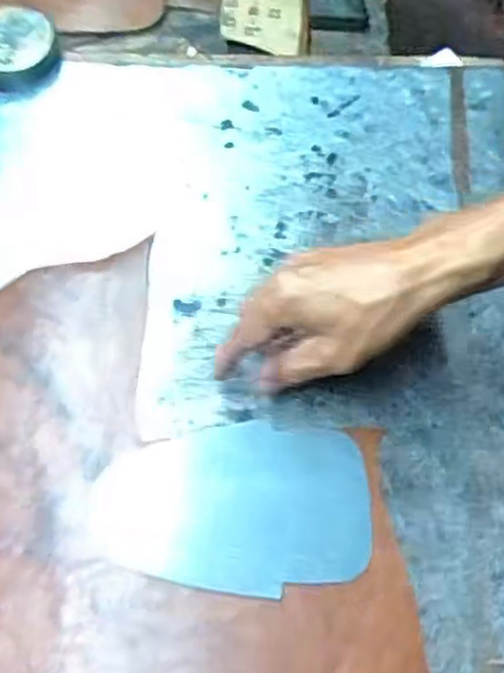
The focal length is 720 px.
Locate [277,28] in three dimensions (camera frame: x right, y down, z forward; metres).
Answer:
(0.023, -0.280, 0.653)

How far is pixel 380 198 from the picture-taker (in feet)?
1.784

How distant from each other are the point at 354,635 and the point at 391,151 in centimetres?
35.6

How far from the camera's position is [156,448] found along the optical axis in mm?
450

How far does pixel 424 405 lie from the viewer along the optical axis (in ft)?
1.535

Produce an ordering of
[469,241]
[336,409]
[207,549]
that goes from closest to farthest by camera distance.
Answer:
1. [469,241]
2. [207,549]
3. [336,409]

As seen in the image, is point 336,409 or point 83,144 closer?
point 336,409

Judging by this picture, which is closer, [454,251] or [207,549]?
[454,251]

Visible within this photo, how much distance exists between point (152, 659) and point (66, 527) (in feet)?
0.298

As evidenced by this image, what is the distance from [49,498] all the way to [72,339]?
0.109 meters

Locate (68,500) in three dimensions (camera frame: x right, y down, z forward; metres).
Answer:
(-0.111, 0.099, 0.435)

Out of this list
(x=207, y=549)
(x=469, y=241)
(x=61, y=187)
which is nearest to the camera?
(x=469, y=241)

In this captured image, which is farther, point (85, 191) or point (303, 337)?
point (85, 191)

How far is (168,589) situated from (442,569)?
0.525 feet

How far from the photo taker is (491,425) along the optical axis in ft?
1.505

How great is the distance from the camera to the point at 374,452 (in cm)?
45.2

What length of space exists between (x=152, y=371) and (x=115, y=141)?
21.1cm

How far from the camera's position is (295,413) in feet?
1.526

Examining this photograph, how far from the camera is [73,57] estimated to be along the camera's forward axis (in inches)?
24.50

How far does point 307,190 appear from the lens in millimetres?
551

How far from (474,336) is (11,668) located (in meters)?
0.348

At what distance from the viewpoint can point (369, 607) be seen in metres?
0.406

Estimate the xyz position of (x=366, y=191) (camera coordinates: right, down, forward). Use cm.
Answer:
(8.8, -11.1, 54.7)
